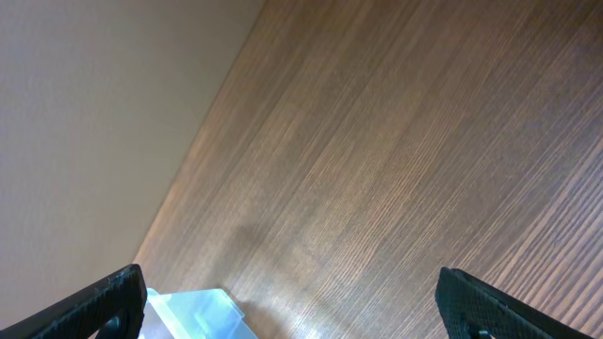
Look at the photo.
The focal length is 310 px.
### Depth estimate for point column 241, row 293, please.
480mm

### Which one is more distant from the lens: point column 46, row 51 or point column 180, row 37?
point column 180, row 37

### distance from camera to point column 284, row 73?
504mm

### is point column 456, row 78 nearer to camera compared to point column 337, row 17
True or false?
true

